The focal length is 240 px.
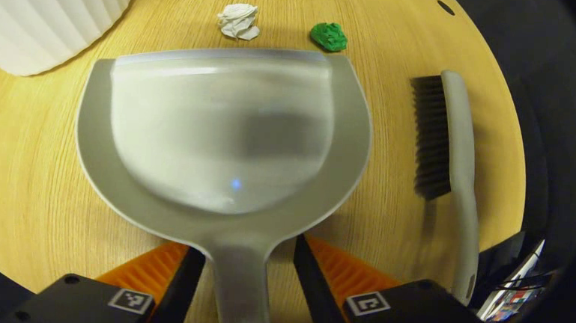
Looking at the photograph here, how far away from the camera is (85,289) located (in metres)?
0.052

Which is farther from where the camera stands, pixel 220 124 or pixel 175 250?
pixel 220 124

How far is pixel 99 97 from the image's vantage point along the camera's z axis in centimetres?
13.4

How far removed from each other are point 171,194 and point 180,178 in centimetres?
1.4

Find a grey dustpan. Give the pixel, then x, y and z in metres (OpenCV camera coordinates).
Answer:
[224, 130], at (-0.045, -0.025, 0.164)

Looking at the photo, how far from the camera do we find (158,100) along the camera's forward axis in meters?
0.154

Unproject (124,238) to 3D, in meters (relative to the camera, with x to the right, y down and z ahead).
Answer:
(-0.124, 0.074, 0.148)

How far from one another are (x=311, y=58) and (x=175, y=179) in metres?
0.148

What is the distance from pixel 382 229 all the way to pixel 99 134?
0.252m

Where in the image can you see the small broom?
(460, 152)

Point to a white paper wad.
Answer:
(240, 21)

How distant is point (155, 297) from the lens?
70 mm

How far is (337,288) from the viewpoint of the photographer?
0.292 ft

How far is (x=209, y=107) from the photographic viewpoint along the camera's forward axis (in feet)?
0.533

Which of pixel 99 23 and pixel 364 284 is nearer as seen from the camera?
pixel 364 284

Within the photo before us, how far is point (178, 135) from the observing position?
156 mm

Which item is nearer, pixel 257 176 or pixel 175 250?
pixel 175 250

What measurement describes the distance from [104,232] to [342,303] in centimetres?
18.4

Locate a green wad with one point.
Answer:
[328, 37]

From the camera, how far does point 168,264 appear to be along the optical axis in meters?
0.098

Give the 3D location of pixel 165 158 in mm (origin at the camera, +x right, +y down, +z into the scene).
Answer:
(-85, -1, 152)
